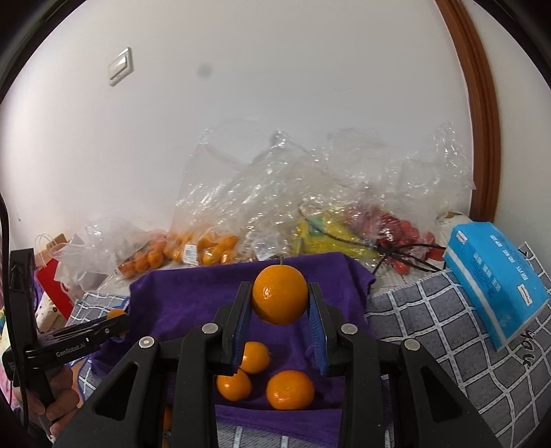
| depth reading for the spot at column 120, row 227 | 0.35 m. |
| measured depth of the spot at column 217, row 89 | 0.32 m. |
| estimated depth of the spot at column 432, row 110 | 0.29 m. |
| nearer of the spot at column 318, row 333 and the spot at column 114, row 338 | The spot at column 318, row 333. |
| the spot at column 324, row 243 camera range | 0.31 m. |
| the spot at column 380, row 240 depth | 0.28 m. |
